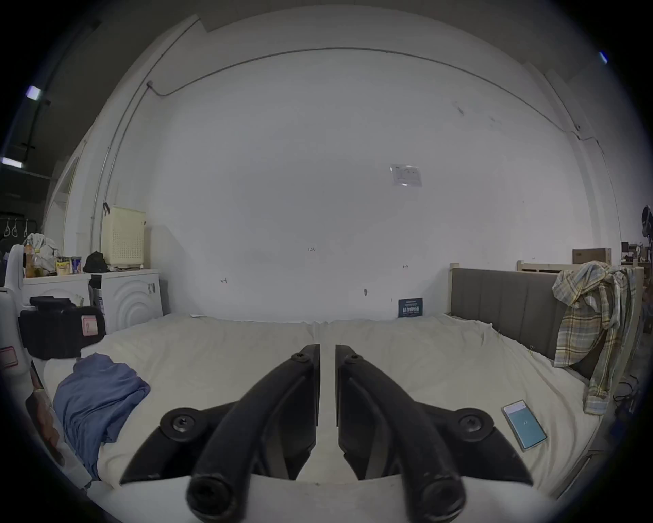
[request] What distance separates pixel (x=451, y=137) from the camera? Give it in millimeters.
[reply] 1154mm from the camera.
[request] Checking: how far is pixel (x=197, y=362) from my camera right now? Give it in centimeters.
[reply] The depth is 55.8cm.
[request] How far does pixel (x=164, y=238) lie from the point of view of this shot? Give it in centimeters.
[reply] Its depth is about 129.7cm.
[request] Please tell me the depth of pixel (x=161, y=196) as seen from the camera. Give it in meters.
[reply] 1.304m or so.
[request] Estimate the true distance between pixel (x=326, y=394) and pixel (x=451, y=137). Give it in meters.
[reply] 1.855m or so.
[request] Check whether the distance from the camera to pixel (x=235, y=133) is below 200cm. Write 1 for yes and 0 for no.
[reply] 1
